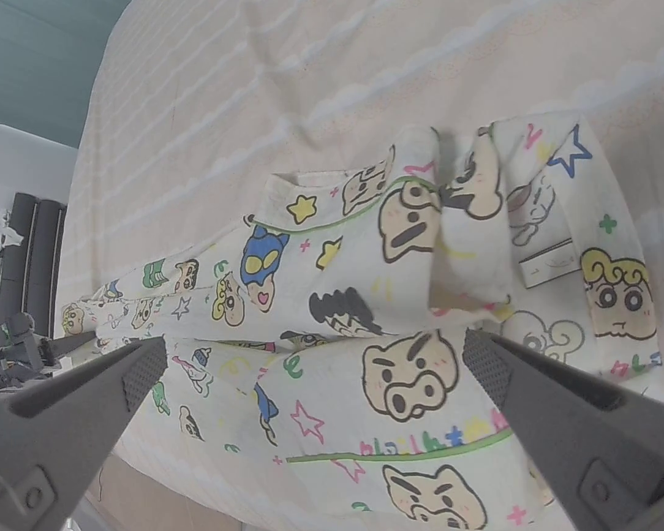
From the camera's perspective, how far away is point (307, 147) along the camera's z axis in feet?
0.775

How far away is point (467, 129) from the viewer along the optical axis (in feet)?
0.558

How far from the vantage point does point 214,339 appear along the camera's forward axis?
241 millimetres

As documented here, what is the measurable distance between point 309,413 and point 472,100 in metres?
0.209

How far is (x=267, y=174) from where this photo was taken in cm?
26.0

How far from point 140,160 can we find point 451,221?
491 millimetres

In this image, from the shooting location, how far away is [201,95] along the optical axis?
348 mm

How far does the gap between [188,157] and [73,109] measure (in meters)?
2.124

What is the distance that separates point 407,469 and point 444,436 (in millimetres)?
29

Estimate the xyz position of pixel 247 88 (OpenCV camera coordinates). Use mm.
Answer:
(-88, -182, 289)

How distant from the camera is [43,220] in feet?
5.349

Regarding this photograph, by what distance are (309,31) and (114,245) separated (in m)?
0.444

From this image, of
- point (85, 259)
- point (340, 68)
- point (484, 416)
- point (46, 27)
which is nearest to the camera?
point (484, 416)

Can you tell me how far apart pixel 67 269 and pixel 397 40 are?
2.848ft

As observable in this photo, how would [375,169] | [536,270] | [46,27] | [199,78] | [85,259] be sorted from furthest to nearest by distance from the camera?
[46,27] → [85,259] → [199,78] → [375,169] → [536,270]

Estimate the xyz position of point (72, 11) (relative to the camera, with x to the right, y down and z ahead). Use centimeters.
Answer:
(-128.6, -116.5, 91.2)

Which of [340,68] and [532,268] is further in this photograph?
[340,68]

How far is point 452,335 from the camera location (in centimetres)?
13.8

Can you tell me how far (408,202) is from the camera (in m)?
0.138

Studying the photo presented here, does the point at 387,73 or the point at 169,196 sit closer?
the point at 387,73

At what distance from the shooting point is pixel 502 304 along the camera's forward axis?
5.05 inches

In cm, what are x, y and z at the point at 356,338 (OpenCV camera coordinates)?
(1.3, 3.9, 17.0)

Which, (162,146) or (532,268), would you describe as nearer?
(532,268)
